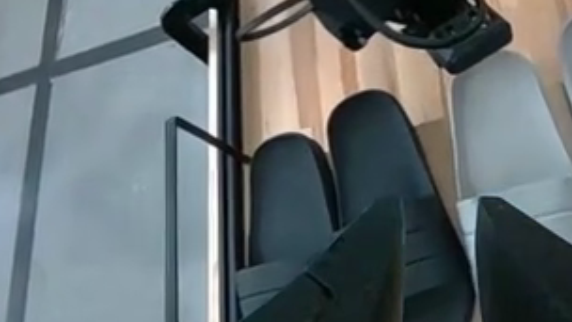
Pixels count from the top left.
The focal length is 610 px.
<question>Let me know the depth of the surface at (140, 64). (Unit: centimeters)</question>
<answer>roughly 218.0 cm</answer>
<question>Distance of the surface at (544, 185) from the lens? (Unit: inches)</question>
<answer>roughly 16.4 in</answer>
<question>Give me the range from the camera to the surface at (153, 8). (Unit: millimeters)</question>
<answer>roughly 2238 mm</answer>
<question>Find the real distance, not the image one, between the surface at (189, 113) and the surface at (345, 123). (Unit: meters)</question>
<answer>roughly 1.499 m</answer>
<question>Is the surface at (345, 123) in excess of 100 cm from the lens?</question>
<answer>nope</answer>
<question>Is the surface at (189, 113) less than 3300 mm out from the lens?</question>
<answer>yep</answer>
